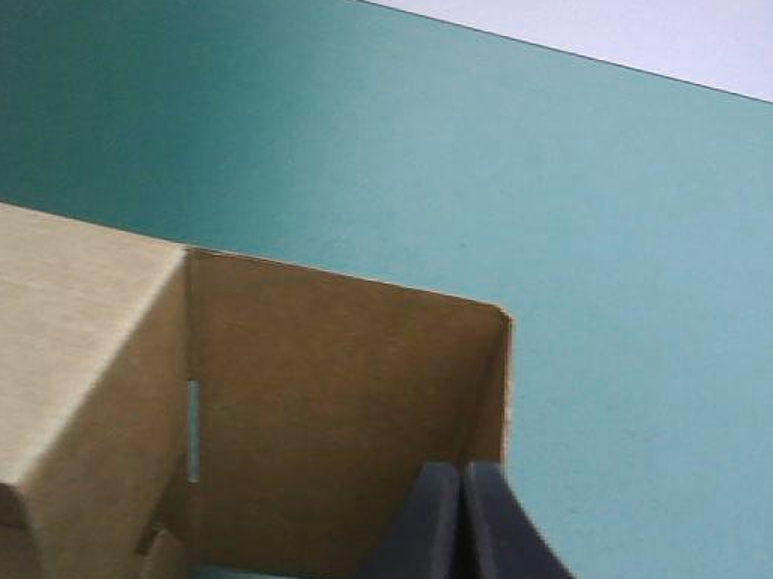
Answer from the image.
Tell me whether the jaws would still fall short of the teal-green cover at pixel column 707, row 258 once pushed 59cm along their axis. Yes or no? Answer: No
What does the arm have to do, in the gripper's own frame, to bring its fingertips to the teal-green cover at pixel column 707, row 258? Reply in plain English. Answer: The gripper should go 17.3cm to the right, 6.7cm down and 38.9cm forward.
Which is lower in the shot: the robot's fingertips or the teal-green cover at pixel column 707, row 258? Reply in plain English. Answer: The robot's fingertips are lower in the shot.
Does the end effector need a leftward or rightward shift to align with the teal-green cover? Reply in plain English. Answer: For the teal-green cover, it's right.
